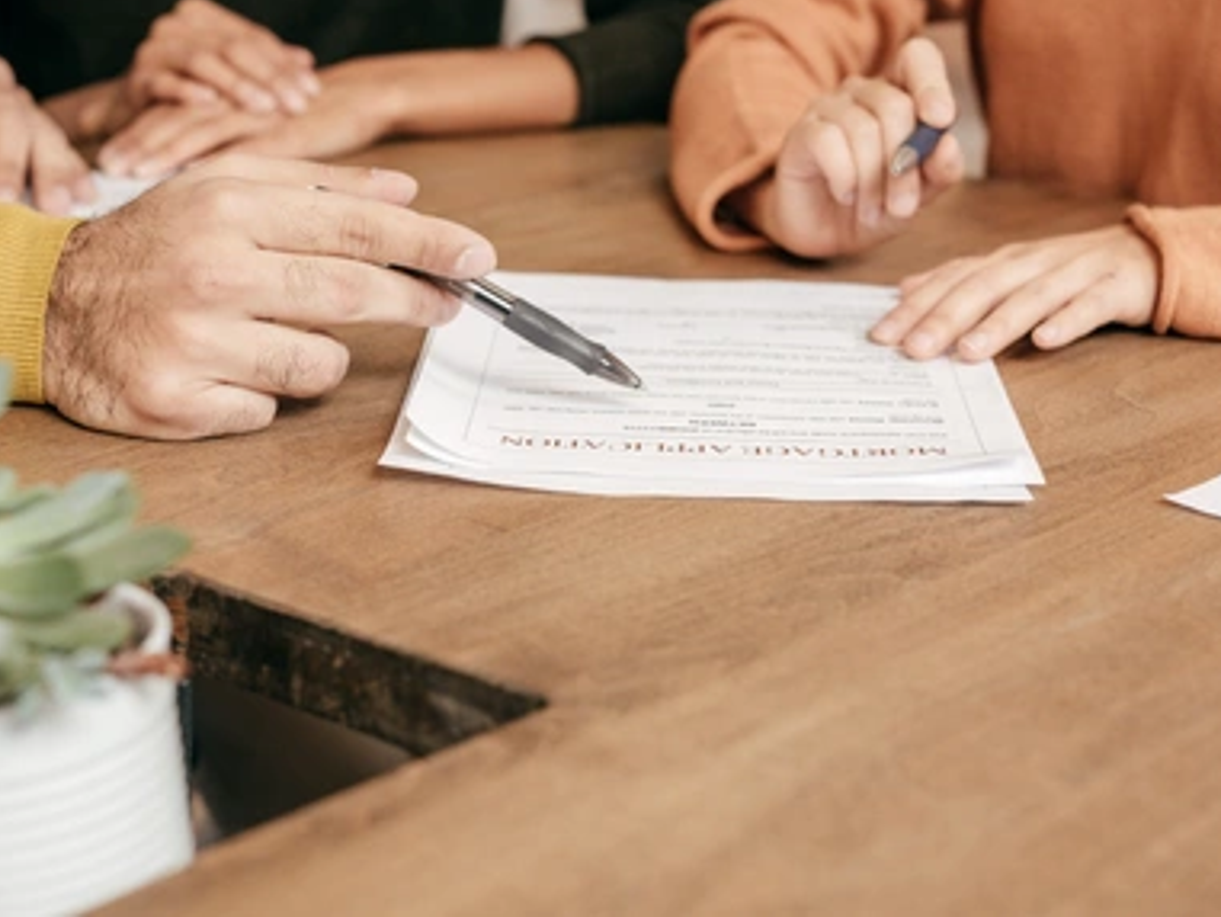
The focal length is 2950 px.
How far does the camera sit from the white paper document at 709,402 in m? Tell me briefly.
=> Roughly 1.046 metres from the viewpoint.
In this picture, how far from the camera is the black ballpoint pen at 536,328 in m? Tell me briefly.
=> It's roughly 1.057 metres from the lens.
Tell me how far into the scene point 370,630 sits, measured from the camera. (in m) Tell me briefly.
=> Point 370,630 sits about 0.873 metres away.
